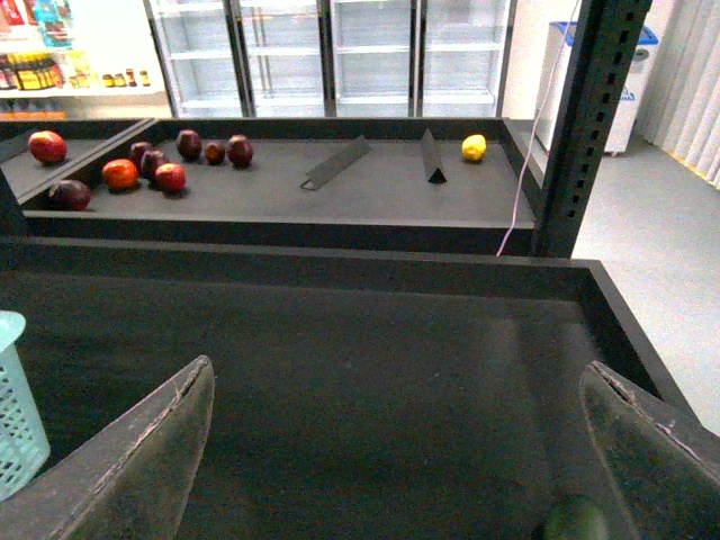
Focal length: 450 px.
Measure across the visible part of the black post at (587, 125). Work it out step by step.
True size ≈ 7.5 cm
Opposite edges: (558, 116), (608, 132)
Size in pixels = √((608 - 558)² + (132 - 116)²) = 52 px
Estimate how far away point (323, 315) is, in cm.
75.0
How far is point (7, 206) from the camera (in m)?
0.902
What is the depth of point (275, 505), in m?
0.481
